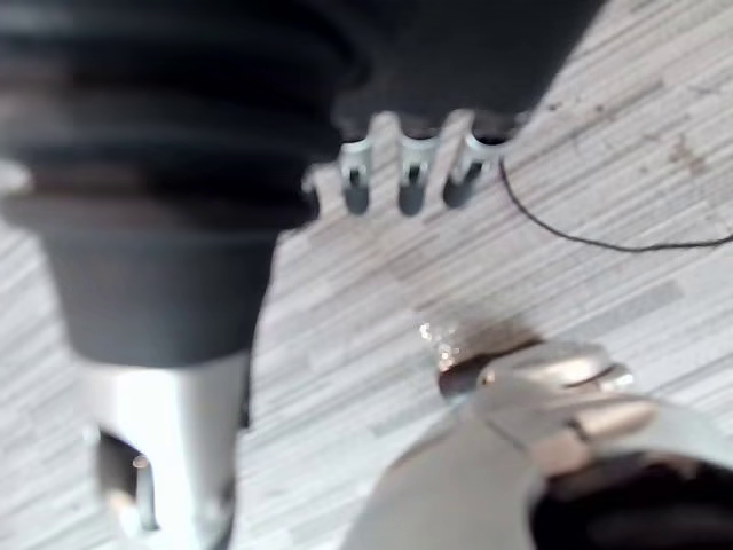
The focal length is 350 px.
**Question:** From the camera, how far is point (694, 196)? Roughly is fine. Don't use digits.
**Answer:** Fifty-two centimetres

**Question:** What's the distance from my viewpoint to point (557, 92)? Roughly is fine. Don't use digits.
**Answer:** Fifty-nine centimetres

**Question:** distance from point (361, 306) to point (557, 92)? Roughly is fine. Don't use digits.
**Answer:** Fifty-one centimetres

